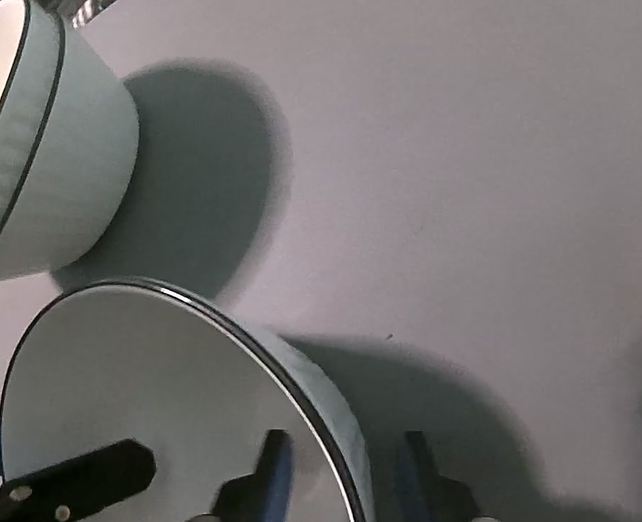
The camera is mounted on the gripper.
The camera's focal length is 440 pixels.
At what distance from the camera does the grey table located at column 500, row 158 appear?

I'd say 13.8 cm.

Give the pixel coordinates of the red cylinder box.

I can't tell, because I don't see any red cylinder box.

